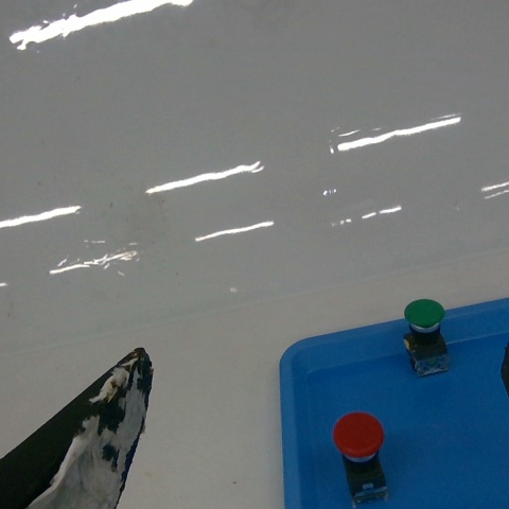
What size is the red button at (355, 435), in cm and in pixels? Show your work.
Real size ≈ 3.7 cm
Edge pixels: (333, 435), (383, 435)
Size in the image = 383 − 333 = 50 px
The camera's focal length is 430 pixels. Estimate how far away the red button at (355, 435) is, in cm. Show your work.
Distance = focal length × real size / size in the image = 430 × 3.7 / 50 = 31.8 cm
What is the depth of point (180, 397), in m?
0.500
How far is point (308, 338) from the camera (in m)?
0.490
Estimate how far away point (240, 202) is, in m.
0.622
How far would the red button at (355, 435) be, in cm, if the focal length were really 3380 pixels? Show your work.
Distance = focal length × real size / size in the image = 3380 × 3.7 / 50 = 250.1 cm
